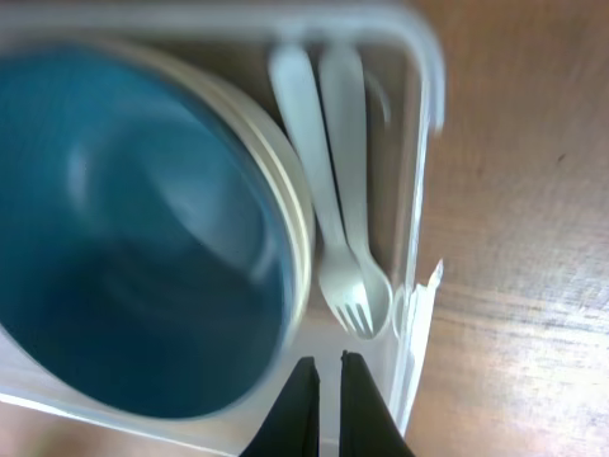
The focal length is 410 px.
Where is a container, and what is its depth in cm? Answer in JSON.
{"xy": [222, 36], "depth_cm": 21.0}
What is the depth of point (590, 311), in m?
0.222
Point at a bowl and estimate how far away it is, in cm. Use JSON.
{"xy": [121, 235], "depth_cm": 23.6}
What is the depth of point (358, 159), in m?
0.211
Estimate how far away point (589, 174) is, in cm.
19.4
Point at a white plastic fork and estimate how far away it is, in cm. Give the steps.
Position in the image: (340, 278)
Opposite edges: (285, 46), (354, 334)
Apparent size = √((354 − 285)² + (334 − 46)²) = 296 px
Actual size ≈ 16.2 cm
Depth = focal length × actual size / apparent size = 410 × 16.2 / 296 = 22.4 cm
